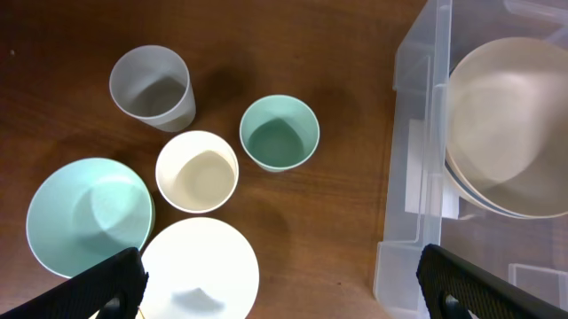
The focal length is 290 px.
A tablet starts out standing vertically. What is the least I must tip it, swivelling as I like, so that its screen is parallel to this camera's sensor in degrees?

77

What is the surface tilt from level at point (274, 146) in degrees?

2

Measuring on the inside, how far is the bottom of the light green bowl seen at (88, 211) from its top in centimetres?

4.2

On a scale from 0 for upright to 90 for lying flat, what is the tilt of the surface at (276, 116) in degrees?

4

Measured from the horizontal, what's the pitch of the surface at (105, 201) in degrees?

3

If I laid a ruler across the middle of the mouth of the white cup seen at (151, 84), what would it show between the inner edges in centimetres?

7.1

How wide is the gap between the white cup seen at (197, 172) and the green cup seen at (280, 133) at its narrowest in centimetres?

1.4

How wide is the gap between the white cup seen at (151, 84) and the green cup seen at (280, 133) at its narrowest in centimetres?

5.6

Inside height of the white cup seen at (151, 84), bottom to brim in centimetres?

7.8

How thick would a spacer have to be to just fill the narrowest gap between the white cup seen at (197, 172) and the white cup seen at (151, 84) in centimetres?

2.3

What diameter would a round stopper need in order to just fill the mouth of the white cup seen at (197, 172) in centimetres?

7.0

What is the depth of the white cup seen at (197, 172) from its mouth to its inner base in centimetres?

8.2

